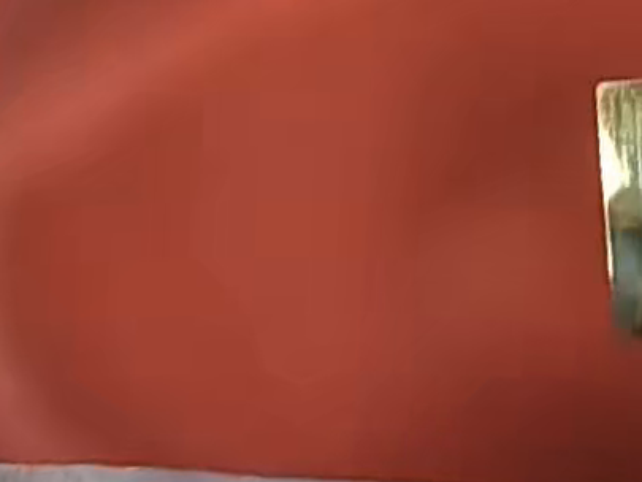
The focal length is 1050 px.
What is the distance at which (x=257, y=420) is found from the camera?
0.367 metres

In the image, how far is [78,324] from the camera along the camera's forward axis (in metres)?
0.384

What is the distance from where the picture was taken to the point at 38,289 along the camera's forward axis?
389 millimetres

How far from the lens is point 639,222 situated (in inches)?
13.36

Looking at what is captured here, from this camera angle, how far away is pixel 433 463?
1.198 feet

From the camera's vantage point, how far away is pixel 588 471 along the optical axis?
0.355 meters

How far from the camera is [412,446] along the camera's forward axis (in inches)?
14.37

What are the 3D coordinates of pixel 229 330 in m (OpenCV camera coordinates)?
(-0.031, 0.030, 0.372)

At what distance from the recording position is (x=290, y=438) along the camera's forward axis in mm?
366

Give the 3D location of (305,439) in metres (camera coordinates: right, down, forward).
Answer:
(-0.004, 0.066, 0.366)

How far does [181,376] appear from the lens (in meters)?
0.373
